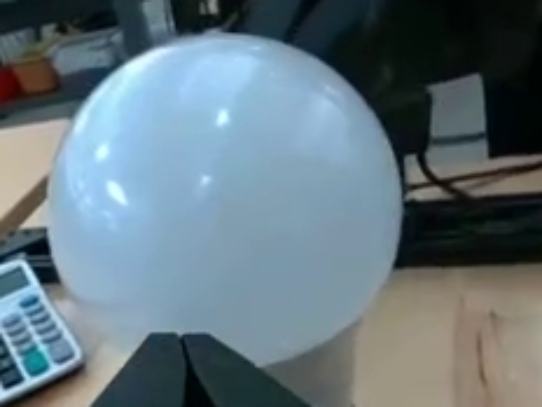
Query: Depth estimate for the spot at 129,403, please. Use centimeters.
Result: 7.8 cm or so.
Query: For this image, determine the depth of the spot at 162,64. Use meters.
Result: It's roughly 0.137 m from the lens.
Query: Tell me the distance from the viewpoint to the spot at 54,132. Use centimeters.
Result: Depth: 114.6 cm.
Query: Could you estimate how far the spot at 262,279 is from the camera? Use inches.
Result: I'd say 4.8 in.
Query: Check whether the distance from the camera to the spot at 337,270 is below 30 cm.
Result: Yes.
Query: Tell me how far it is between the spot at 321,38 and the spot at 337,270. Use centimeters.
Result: About 6.0 cm apart.
